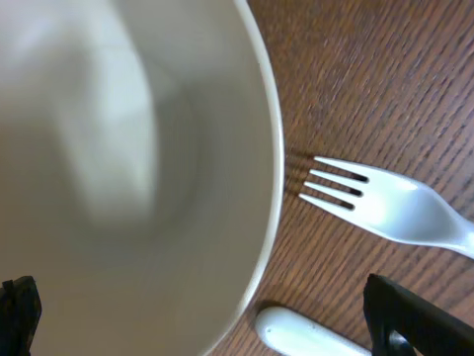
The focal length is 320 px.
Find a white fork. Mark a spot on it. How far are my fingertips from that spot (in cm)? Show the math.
Where the fingertips would meet: pixel (192, 294), depth ≈ 9.5 cm
White fork: pixel (401, 211), depth ≈ 12.3 cm
Ahead = object depth - fingertip depth = 12.3 - 9.5 = 2.8 cm
Right of the fingertips ≈ 8.1 cm
Down from the fingertips ≈ -2.2 cm
Total distance = √(ahead² + right² + down²) = √(2.8² + 8.1² + (-2.2)²) = 8.8 cm
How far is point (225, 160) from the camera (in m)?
0.133
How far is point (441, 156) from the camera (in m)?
0.121
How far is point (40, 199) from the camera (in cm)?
17.2
